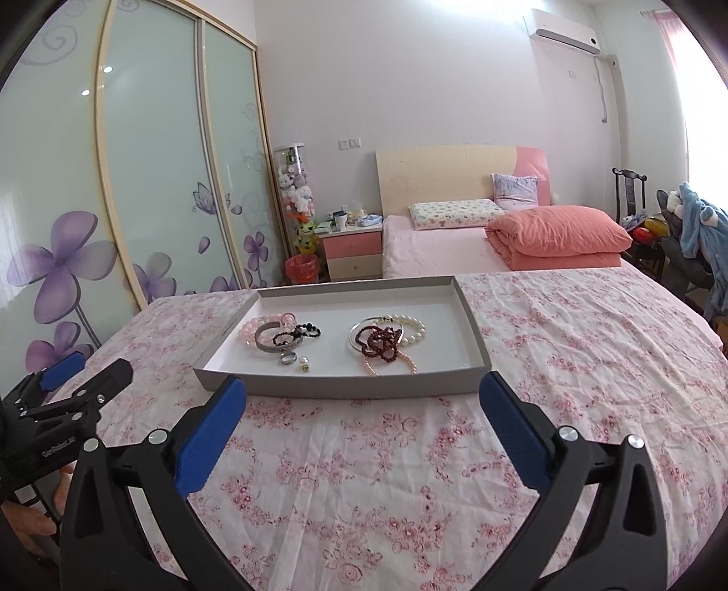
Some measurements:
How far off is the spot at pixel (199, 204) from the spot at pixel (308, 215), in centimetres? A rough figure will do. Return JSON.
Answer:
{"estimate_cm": 99}
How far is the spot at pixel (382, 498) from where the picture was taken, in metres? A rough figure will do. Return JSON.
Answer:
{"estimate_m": 0.17}
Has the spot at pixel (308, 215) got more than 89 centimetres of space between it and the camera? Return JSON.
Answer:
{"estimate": true}
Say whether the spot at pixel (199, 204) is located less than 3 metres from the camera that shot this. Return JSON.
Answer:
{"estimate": true}
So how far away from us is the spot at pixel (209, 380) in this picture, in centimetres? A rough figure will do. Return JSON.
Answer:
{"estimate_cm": 28}
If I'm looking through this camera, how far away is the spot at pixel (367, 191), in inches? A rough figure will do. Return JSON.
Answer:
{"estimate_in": 86}
